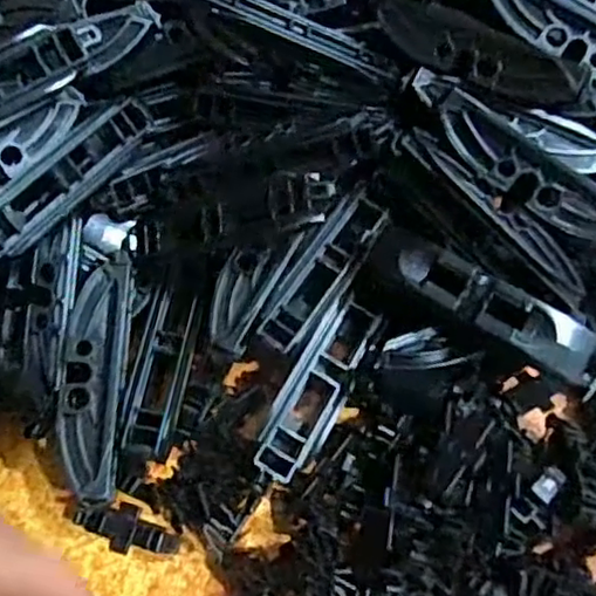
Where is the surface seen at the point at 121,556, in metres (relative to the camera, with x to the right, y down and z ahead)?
(-0.057, 0.081, 0.240)

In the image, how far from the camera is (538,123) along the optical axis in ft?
0.802

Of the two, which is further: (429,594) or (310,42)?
(310,42)

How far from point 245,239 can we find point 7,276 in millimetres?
80

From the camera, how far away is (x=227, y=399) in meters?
0.253

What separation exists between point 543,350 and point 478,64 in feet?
0.327

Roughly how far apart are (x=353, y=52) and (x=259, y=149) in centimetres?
4.8

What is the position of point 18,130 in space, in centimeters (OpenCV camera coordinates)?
(-9.2, -5.6, 22.9)

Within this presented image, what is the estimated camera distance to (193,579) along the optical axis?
0.772 feet

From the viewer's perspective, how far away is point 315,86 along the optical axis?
9.64 inches

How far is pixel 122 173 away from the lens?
0.804 feet

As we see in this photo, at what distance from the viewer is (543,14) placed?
0.786 feet

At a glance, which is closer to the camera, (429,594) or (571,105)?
(429,594)

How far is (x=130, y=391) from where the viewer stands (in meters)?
0.245

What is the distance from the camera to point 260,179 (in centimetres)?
24.7

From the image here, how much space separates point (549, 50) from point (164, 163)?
14.0cm

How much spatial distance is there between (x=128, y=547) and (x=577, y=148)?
0.657 feet

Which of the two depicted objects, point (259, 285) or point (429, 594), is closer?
point (429, 594)

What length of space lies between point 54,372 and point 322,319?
9.0 centimetres

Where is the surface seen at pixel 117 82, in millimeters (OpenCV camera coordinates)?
(-67, -81, 257)

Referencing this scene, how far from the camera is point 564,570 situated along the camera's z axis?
0.724 feet
